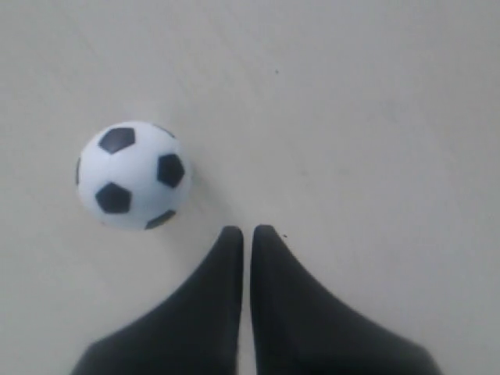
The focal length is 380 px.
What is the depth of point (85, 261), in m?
0.162
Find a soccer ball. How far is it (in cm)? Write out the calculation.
Position in the image: (133, 168)
Edge pixels: (76, 175), (191, 175)
Span in pixels = 191 - 76 = 115 px
Real span ~ 3.3 cm
Distance = focal length * real span / span in pixels = 380 * 3.3 / 115 = 10.9 cm
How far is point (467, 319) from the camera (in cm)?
15.7
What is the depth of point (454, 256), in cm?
14.6
